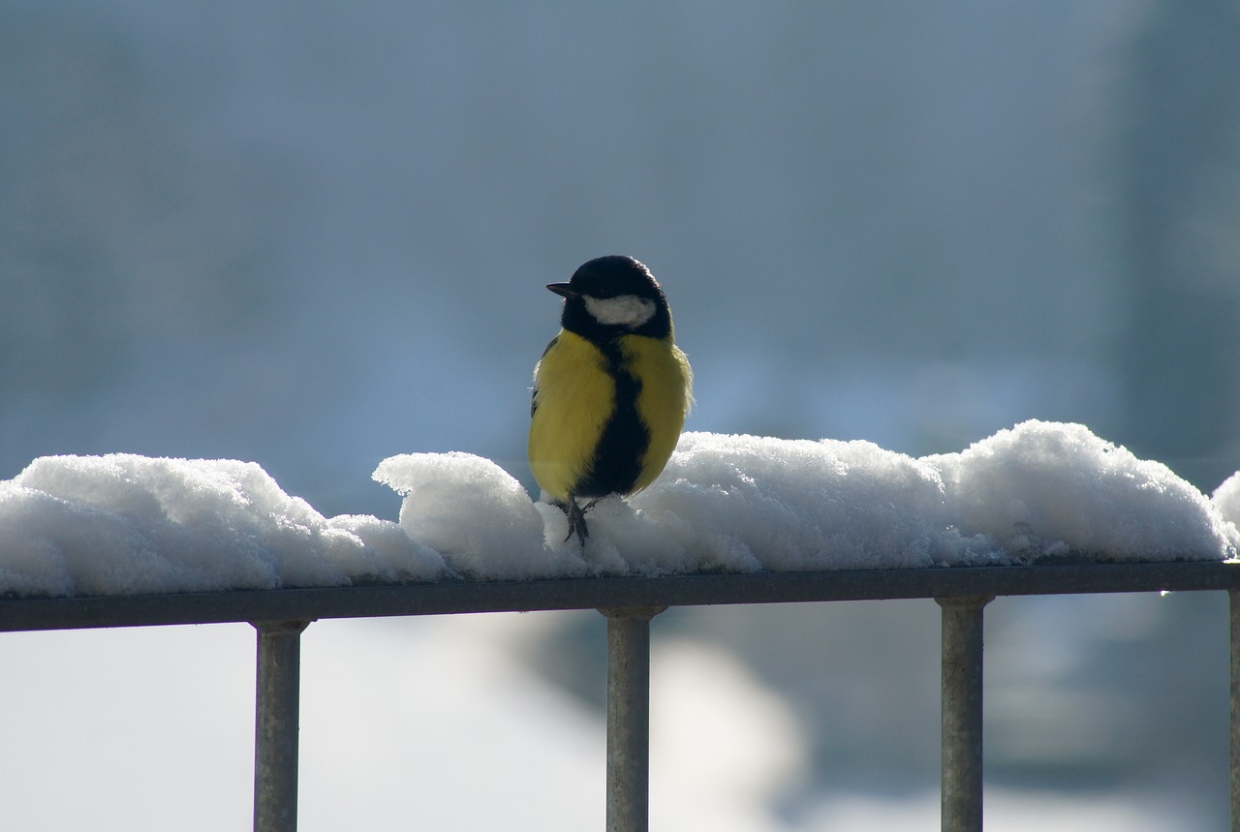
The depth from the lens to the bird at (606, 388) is 0.63 m.
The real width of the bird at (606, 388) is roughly 0.06 m.
